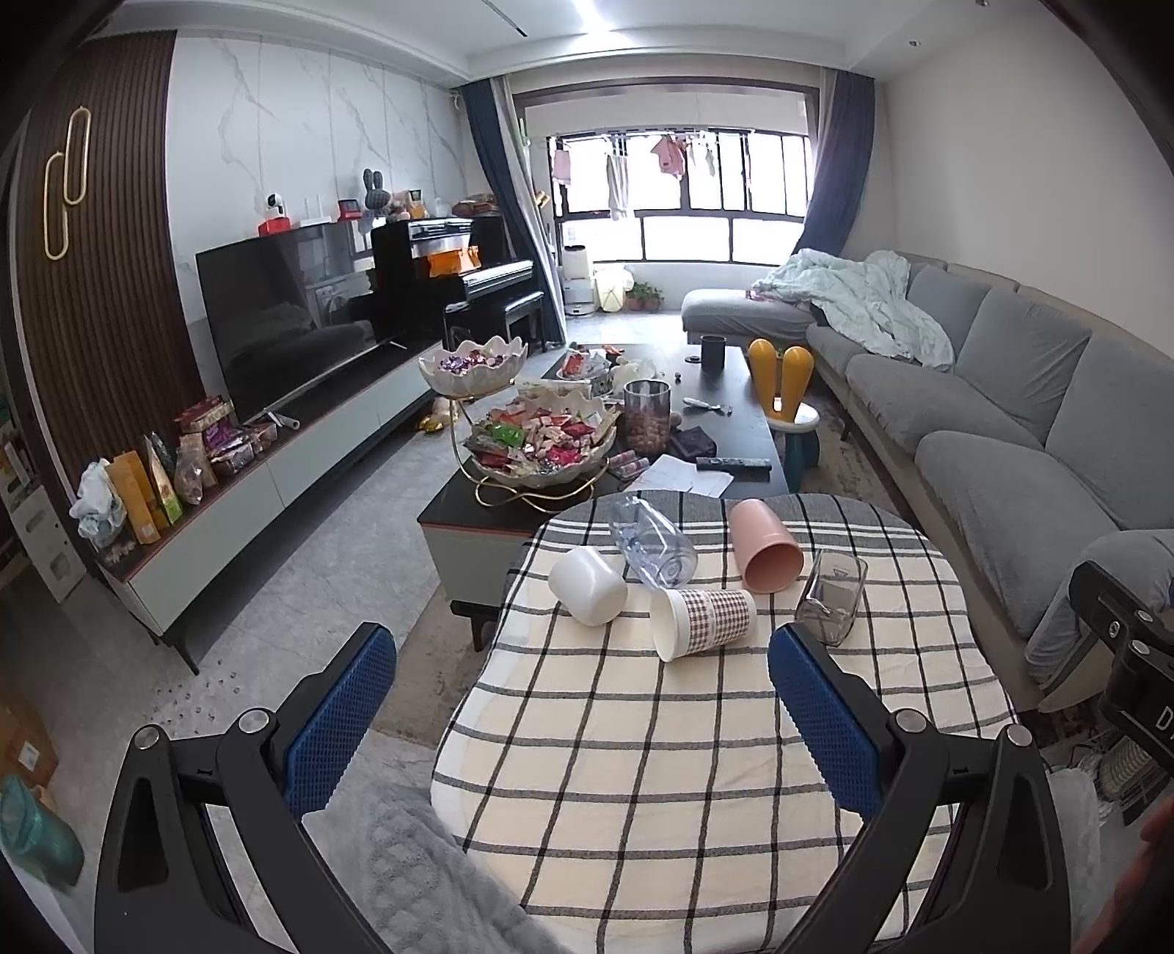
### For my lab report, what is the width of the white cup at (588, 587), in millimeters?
86 mm

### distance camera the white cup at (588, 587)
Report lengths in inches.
18 in

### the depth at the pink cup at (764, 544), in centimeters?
45 cm

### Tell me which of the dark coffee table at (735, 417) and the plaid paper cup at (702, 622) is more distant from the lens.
the dark coffee table

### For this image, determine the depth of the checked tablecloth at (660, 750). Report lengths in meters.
0.35 m

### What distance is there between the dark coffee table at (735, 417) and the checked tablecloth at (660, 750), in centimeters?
94 cm

